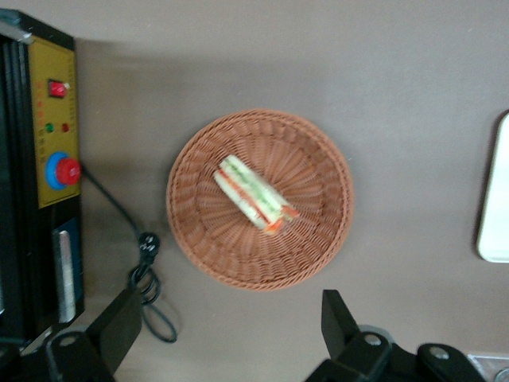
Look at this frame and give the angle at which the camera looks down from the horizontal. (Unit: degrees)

79

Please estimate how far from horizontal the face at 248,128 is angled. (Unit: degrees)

59

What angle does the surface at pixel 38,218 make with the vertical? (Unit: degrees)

2

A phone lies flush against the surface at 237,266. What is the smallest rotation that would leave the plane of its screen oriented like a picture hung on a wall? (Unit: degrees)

33

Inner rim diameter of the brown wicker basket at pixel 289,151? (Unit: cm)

27.4

